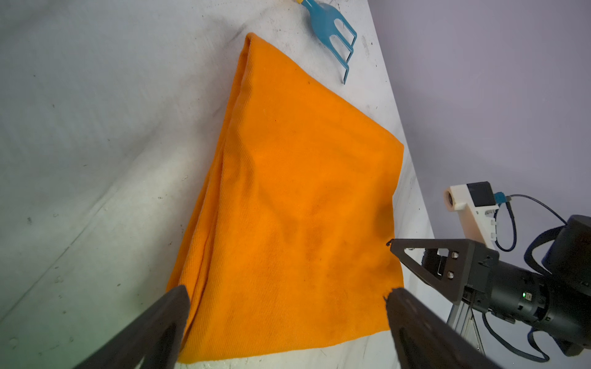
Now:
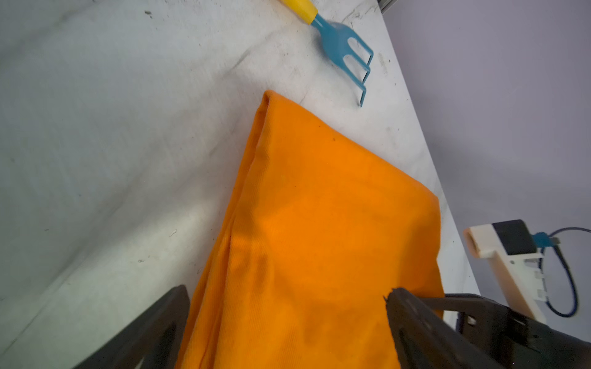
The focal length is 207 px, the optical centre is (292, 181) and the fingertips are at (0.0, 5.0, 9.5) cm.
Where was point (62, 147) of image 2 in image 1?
[91, 97]
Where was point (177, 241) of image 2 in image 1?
[188, 185]
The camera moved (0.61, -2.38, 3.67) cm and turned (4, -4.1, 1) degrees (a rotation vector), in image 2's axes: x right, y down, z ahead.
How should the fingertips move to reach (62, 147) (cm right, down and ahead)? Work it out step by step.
In image 1: (91, 97)
Lens distortion: small
Corrected for the turn = (91, 97) rotated by (-4, 4.1, -1) degrees = (121, 121)
Shift in x = 121 − 62 = 59 px
Pixels from centre = 121 − 292 = -171 px
Depth = (focal length × move right − pixels from centre × move ahead) / shift = (207 × 0.61 − (-171) × 3.67) / 59 = (126.27 − (-627.57)) / 59 = 753.84 / 59 = 12.8 cm
Right of the camera = (x − centre x) × depth / focal length = (62 − 292) × 12.8 / 207 = -14.2 cm
Down from the camera = (y − centre y) × depth / focal length = (147 − 181) × 12.8 / 207 = -2.1 cm
From the fingertips = (right, down, depth) − fingertips = (-14.2, -2.1, 12.8) − (0.0, 5.0, 9.5) = (-14.2, -7.1, 3.3) cm
Would closing now pinch that exact spot? no
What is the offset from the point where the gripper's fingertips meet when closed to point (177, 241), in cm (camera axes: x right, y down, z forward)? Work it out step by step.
In image 1: (188, 185)
Lens distortion: small
Corrected for the turn = (188, 185) rotated by (-4, 4.1, -1) degrees = (206, 201)
Shift in y = 201 − 241 = -40 px
Pixels from centre = 201 − 181 = 20 px
Depth = (focal length × move down − pixels from centre × move ahead) / shift = (207 × (-2.38) − 20 × 3.67) / (-40) = (-492.66 − 73.4) / (-40) = -566.06 / (-40) = 14.2 cm
Right of the camera ≈ -7.9 cm
Down from the camera ≈ 3.9 cm
From the fingertips = (right, down, depth) − fingertips = (-7.9, 3.9, 14.2) − (0.0, 5.0, 9.5) = (-7.9, -1.1, 4.7) cm
Would closing now pinch that exact spot? no
